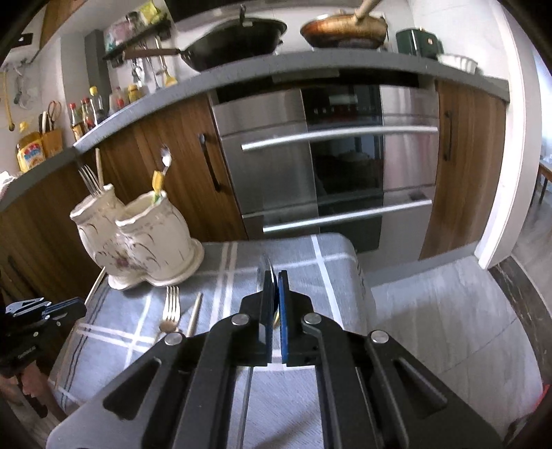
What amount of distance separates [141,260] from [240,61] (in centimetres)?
40.2

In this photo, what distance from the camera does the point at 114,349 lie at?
0.611ft

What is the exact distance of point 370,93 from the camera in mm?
390

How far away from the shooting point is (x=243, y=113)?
0.42 m

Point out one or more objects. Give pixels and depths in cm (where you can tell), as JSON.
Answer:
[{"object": "fork", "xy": [171, 307], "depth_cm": 23.7}, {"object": "steel oven", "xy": [328, 166], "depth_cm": 49.7}, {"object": "spoon bowl", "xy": [267, 268]}, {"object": "holder", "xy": [138, 242], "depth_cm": 21.4}]

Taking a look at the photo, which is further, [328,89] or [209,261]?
[328,89]

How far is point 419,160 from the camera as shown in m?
0.47

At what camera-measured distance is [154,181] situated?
251 mm

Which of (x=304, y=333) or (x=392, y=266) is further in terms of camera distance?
(x=392, y=266)

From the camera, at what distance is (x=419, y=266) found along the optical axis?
2.337ft

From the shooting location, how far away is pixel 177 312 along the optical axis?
0.761 feet

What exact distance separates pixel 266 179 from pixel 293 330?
46.7 cm

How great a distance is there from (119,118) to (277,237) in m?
0.54

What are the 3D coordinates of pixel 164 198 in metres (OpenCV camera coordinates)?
(-0.132, -0.034, 0.232)

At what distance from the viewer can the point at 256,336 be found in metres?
0.07

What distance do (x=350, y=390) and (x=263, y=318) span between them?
45mm

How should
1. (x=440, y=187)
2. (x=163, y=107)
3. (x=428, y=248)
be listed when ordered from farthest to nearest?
(x=428, y=248)
(x=440, y=187)
(x=163, y=107)

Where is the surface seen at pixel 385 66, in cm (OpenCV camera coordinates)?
(25.1, -35.7, 32.4)
